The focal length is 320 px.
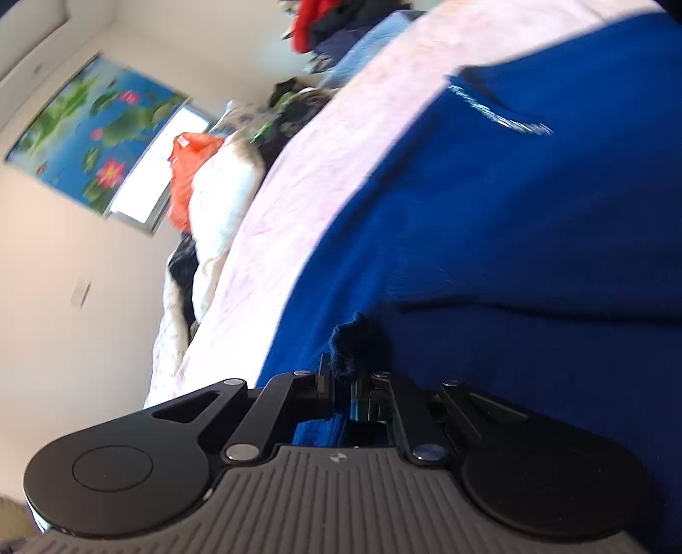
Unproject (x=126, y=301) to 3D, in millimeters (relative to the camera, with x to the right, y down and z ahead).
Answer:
(-1355, 97, 1717)

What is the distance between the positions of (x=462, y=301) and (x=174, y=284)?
106.5 centimetres

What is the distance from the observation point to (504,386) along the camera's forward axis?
120mm

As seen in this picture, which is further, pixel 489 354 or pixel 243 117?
pixel 243 117

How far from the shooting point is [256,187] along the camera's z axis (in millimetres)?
727

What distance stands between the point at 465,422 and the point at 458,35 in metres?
0.46

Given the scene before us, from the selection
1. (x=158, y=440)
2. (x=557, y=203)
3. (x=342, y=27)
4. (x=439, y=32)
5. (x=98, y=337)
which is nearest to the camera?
(x=158, y=440)

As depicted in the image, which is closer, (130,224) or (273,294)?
(273,294)

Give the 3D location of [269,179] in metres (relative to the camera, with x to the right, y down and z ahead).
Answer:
(-0.159, -0.246, 0.699)

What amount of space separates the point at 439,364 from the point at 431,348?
0.036ft

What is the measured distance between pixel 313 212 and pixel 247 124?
196.9cm

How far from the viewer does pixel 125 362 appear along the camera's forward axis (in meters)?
1.66

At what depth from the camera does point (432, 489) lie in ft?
0.15

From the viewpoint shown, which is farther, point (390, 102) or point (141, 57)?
point (141, 57)

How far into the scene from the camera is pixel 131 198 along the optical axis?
1.83 m

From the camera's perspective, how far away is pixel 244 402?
0.275ft

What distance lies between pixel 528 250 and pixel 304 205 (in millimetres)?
358

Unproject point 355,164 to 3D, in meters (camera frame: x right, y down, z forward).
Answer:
(0.022, -0.149, 0.371)

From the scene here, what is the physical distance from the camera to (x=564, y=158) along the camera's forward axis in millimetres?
130

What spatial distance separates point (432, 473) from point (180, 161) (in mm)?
1330

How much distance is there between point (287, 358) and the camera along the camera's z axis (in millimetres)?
214

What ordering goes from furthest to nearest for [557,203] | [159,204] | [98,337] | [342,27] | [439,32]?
[159,204] → [98,337] → [342,27] → [439,32] → [557,203]

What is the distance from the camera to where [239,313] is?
498 mm
